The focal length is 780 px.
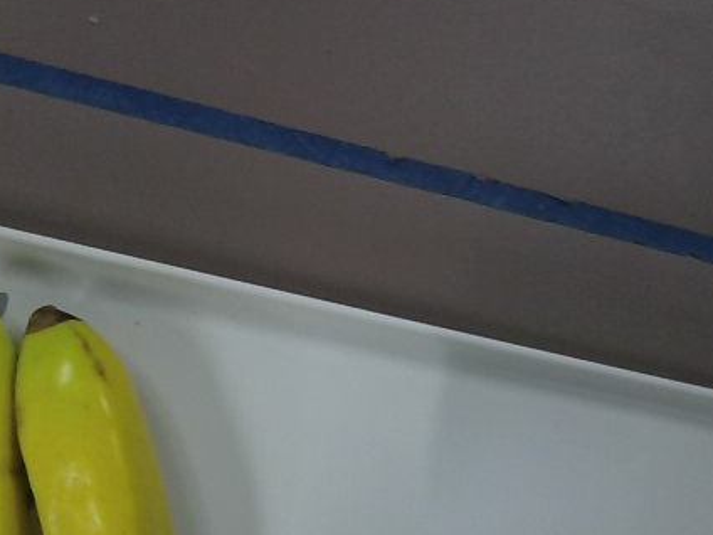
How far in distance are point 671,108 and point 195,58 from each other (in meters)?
0.173

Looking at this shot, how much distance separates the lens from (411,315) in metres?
0.270

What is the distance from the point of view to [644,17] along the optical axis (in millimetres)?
299

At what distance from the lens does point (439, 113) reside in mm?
279

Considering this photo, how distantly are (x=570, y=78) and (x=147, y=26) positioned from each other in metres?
0.150

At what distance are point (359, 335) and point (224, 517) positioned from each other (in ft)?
0.243

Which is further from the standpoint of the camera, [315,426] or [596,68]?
[596,68]

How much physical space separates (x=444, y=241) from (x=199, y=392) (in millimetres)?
99

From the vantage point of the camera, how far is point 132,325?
0.249m

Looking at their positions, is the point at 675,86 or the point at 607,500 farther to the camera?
the point at 675,86

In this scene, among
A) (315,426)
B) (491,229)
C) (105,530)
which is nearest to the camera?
(105,530)

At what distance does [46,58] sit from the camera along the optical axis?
0.253 meters

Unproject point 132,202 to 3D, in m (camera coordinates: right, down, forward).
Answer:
(-0.074, -0.021, 0.254)

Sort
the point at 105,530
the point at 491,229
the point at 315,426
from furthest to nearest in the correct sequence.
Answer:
the point at 491,229
the point at 315,426
the point at 105,530

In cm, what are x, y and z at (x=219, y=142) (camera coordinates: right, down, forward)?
(-4.6, -4.2, 26.2)

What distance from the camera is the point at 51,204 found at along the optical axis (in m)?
0.249

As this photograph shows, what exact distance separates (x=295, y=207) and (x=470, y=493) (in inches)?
4.49

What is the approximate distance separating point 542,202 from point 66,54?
6.69 inches

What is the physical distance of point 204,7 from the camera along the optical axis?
26.5 cm

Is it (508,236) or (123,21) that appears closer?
(123,21)

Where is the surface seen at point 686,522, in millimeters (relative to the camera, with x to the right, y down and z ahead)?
(117, 91, 281)

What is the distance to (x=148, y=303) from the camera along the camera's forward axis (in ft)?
0.822

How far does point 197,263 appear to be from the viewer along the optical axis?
0.843ft
